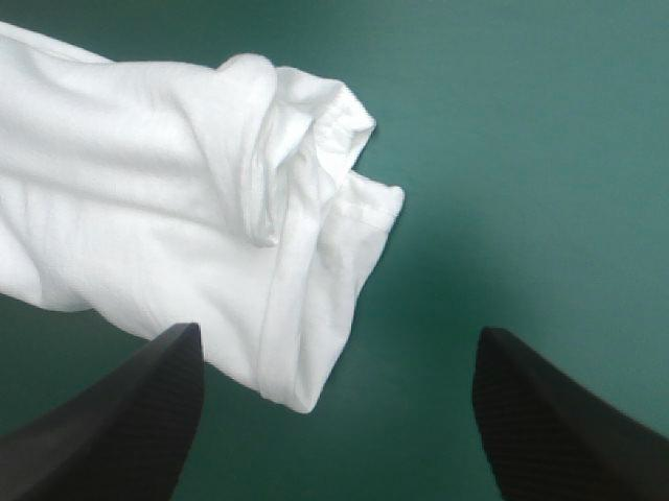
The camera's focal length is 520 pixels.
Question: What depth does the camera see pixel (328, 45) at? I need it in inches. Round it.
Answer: roughly 9 inches

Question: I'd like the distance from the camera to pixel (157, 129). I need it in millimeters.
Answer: roughly 219 millimeters

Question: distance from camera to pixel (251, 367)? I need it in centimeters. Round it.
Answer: roughly 21 centimeters

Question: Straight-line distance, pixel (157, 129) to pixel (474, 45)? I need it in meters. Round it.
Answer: roughly 0.14 meters

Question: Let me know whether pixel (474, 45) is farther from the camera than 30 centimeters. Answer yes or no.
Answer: no

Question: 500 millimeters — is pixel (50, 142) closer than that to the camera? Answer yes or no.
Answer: yes

